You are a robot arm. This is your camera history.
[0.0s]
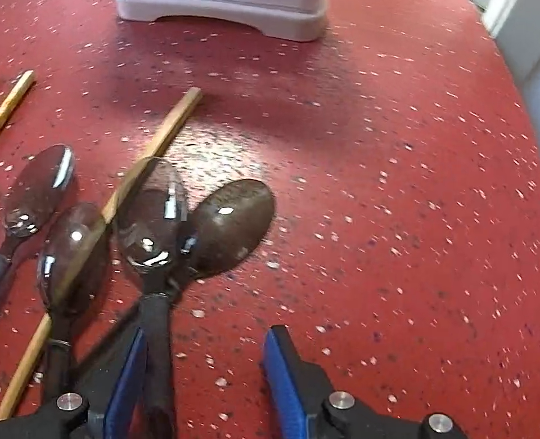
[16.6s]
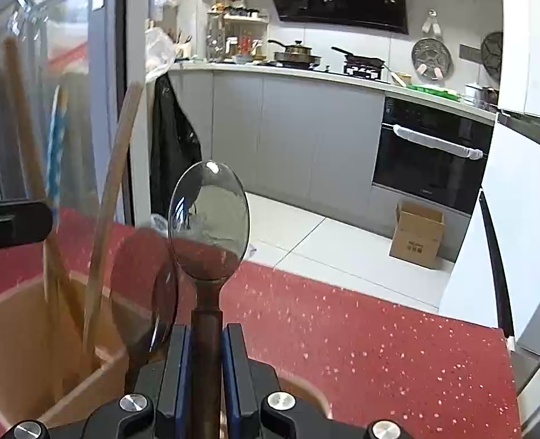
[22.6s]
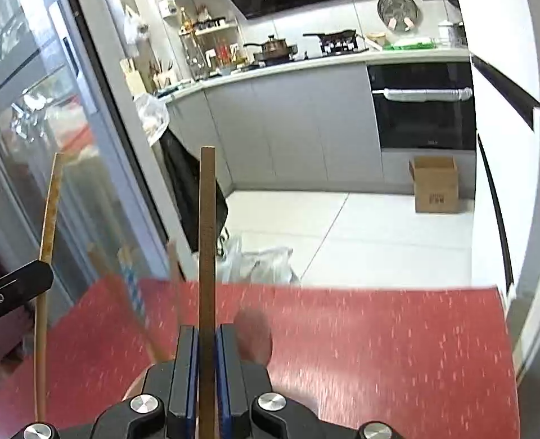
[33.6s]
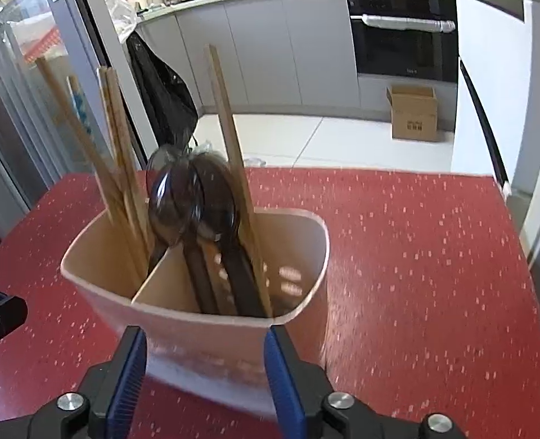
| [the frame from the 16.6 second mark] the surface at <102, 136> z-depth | 0.49 metres. |
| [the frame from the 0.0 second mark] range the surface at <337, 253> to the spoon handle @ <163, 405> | 0.10 metres. |
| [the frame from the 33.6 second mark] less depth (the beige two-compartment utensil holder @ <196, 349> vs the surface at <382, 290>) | The beige two-compartment utensil holder @ <196, 349>. |
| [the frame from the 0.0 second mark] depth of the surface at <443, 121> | 0.21 metres. |
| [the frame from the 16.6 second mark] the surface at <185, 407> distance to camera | 0.08 metres. |
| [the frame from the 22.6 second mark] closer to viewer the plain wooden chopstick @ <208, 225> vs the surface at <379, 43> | The plain wooden chopstick @ <208, 225>. |
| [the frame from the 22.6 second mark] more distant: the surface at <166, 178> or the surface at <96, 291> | The surface at <166, 178>. |
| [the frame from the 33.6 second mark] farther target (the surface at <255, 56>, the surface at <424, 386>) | The surface at <255, 56>. |
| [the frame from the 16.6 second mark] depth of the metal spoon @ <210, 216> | 0.13 metres. |
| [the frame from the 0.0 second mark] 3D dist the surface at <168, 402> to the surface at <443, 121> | 0.23 metres. |
